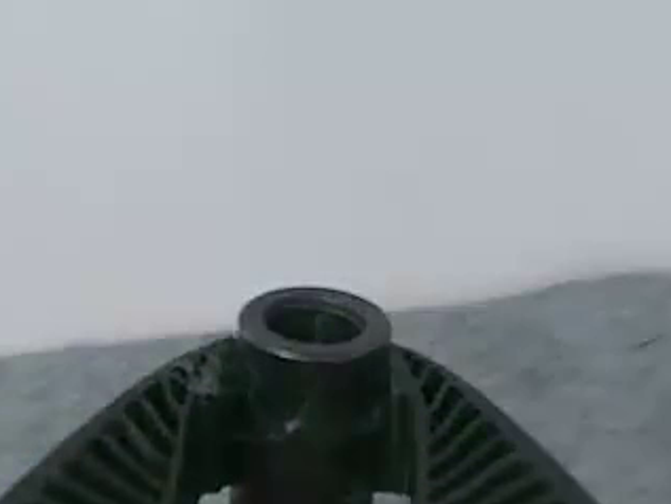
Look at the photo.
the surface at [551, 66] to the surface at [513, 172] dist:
1.5 inches.
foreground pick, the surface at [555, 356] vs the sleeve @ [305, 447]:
The sleeve @ [305, 447].
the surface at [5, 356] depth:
13.6 inches.
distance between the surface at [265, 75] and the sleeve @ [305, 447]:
7.8 inches.
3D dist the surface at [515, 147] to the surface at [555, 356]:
2.7 inches.
